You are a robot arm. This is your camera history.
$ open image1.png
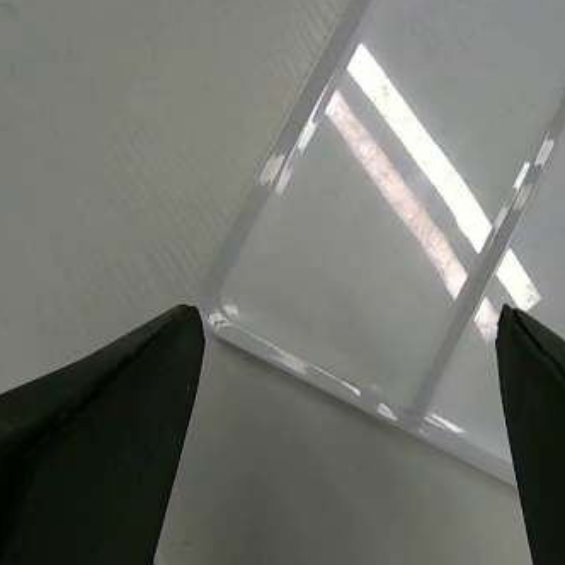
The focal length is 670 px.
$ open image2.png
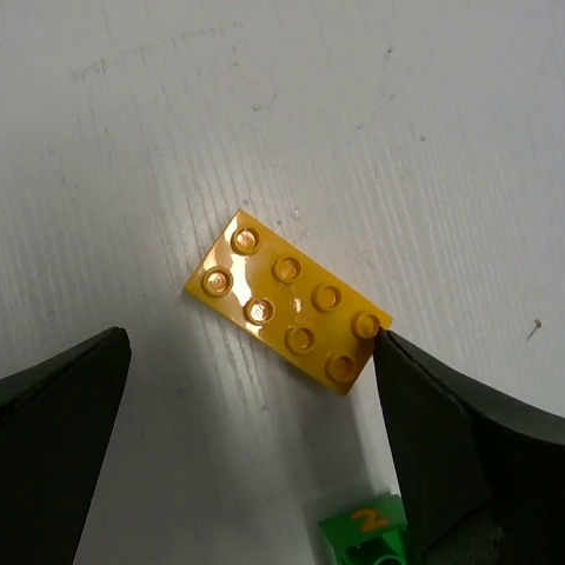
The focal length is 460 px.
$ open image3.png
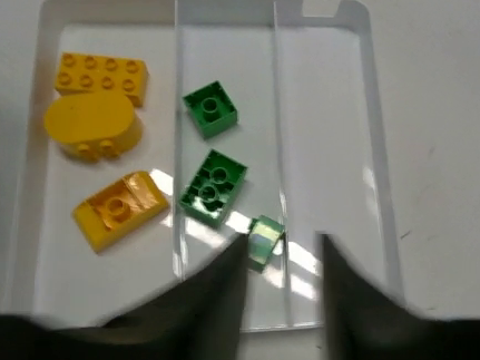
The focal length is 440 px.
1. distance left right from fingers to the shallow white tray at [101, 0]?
To line the gripper up with the shallow white tray at [101, 0], it needs to move 0.157 m to the left.
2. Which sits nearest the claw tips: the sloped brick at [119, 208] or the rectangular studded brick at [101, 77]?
Measured against the sloped brick at [119, 208] and the rectangular studded brick at [101, 77], the gripper tips sit closer to the sloped brick.
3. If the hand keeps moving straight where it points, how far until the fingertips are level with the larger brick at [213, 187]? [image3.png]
Along the tool axis, the larger brick at [213, 187] sits beyond the tool tip by 0.125 m.
